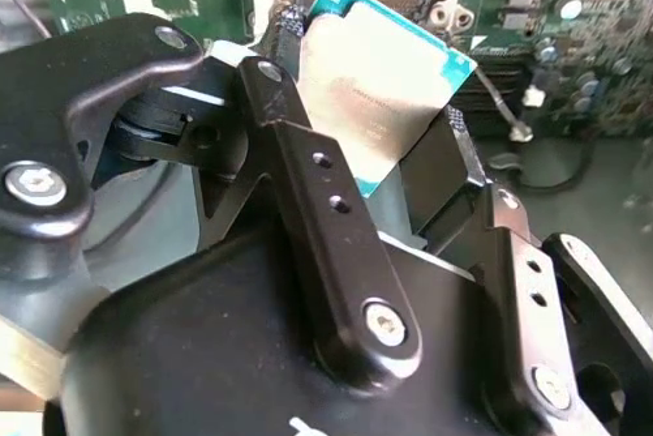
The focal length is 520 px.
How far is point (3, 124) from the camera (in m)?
0.075
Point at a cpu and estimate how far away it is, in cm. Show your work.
Location: (386, 62)
Endpoints: (305, 35), (423, 132)
Size in the image = √((423 − 305)² + (132 − 35)²) = 153 px
Actual size ≈ 4.9 cm
Depth = focal length × actual size / size in the image = 520 × 4.9 / 153 = 16.7 cm
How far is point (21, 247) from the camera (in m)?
0.068
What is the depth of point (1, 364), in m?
0.076
